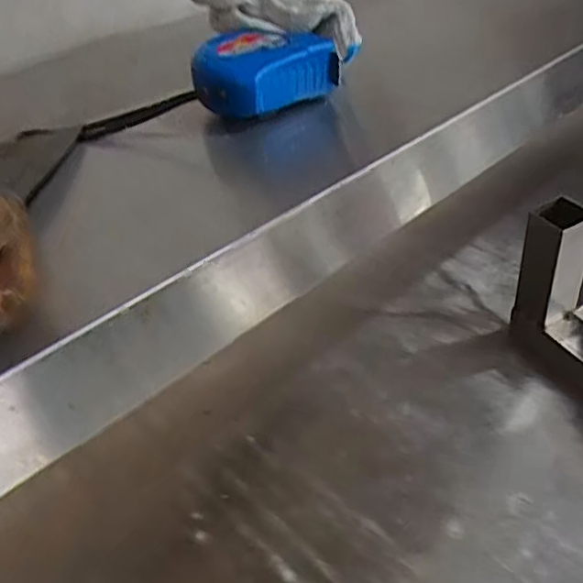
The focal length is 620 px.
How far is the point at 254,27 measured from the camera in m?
0.354

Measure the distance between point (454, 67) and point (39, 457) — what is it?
0.589m

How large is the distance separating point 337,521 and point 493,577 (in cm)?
11.5

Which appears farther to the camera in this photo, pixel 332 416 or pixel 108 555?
pixel 332 416

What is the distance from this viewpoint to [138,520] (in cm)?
47.1

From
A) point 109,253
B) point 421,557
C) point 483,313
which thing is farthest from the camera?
point 483,313

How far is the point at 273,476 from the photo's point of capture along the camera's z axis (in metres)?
0.499

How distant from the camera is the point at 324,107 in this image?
1.164ft

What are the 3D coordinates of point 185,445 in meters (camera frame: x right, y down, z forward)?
(-0.091, 0.133, 0.534)

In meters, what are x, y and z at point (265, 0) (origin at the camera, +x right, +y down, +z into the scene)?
(-0.015, -0.164, 0.349)

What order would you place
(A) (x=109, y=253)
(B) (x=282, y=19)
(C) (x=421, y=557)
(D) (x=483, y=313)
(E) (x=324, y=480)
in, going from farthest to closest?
(D) (x=483, y=313) → (E) (x=324, y=480) → (C) (x=421, y=557) → (A) (x=109, y=253) → (B) (x=282, y=19)

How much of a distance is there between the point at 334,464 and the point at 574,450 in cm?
19.8

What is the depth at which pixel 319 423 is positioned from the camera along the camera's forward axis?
1.757ft

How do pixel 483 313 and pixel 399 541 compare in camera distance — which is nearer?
pixel 399 541

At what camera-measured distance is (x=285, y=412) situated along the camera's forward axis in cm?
54.5

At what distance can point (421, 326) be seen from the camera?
2.061 ft

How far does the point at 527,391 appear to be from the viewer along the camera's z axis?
554 millimetres

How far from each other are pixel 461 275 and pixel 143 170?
16.83 inches

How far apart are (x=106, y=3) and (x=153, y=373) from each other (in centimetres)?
30.2

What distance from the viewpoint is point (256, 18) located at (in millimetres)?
354

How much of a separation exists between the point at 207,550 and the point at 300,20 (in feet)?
1.188

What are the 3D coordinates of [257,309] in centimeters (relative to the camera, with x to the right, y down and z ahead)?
(-3.2, 1.7, 57.4)
